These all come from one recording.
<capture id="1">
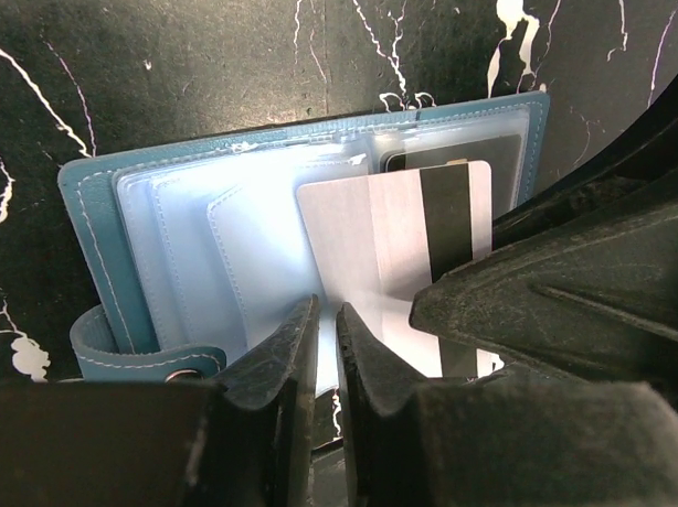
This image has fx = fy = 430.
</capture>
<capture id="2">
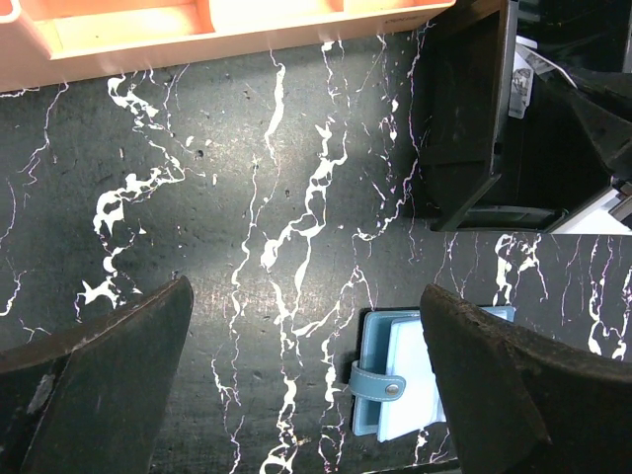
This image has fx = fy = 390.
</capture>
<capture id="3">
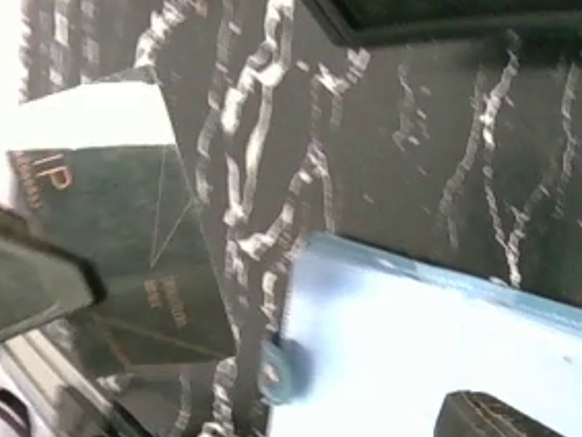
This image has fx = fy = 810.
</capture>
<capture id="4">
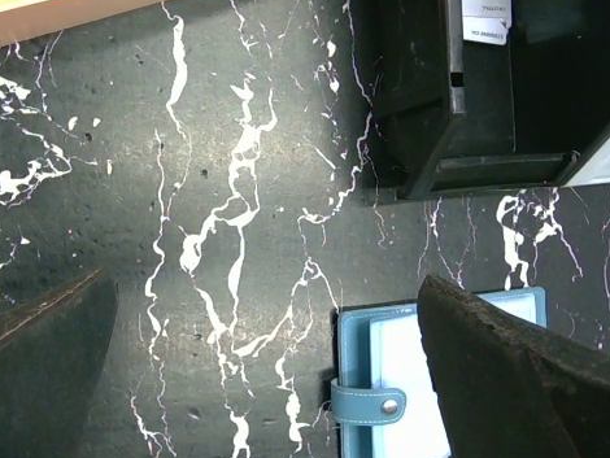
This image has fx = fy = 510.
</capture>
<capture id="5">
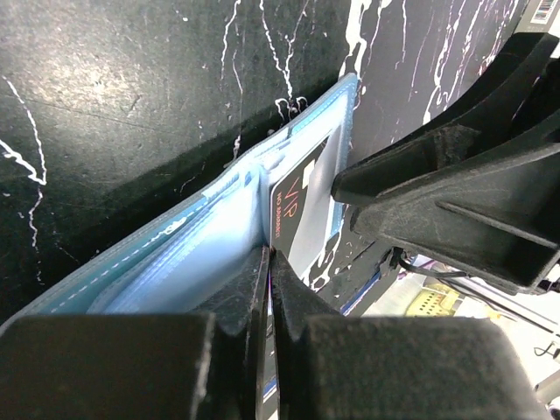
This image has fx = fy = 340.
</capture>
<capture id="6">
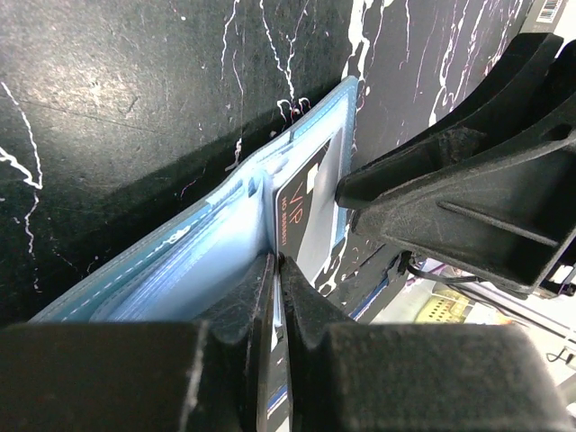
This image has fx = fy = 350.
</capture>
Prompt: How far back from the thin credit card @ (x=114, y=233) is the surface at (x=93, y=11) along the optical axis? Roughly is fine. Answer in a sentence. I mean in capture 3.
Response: How much farther the surface at (x=93, y=11) is than the thin credit card @ (x=114, y=233) from the camera: 31 centimetres.

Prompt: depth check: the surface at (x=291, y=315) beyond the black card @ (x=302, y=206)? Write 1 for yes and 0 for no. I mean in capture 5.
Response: 0

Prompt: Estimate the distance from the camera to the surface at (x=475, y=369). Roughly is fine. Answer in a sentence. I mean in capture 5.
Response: Relative to the camera, the surface at (x=475, y=369) sits at a depth of 3 centimetres.

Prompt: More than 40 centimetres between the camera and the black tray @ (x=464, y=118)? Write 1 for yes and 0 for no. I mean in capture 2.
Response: 0

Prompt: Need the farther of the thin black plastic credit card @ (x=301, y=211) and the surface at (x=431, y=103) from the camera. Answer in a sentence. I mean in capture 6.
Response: Comparing the thin black plastic credit card @ (x=301, y=211) with the surface at (x=431, y=103), the object at greater depth is the surface at (x=431, y=103).

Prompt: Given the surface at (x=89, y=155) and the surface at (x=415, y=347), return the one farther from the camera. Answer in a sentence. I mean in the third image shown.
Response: Of the surface at (x=89, y=155) and the surface at (x=415, y=347), the more distant from the viewpoint is the surface at (x=415, y=347).

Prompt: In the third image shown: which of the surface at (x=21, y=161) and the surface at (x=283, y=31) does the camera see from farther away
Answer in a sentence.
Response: Of the surface at (x=21, y=161) and the surface at (x=283, y=31), the one sitting further away is the surface at (x=283, y=31).

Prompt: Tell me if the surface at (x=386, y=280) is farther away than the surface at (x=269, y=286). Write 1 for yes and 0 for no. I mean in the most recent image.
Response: 1

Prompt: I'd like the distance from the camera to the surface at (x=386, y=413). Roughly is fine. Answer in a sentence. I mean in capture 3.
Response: The surface at (x=386, y=413) has a depth from the camera of 27 centimetres.

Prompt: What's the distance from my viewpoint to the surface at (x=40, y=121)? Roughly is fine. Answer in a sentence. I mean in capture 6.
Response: The scene depth at the surface at (x=40, y=121) is 7 centimetres.

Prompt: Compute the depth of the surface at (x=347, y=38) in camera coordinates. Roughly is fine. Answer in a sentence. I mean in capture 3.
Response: In camera coordinates, the surface at (x=347, y=38) has a depth of 26 centimetres.

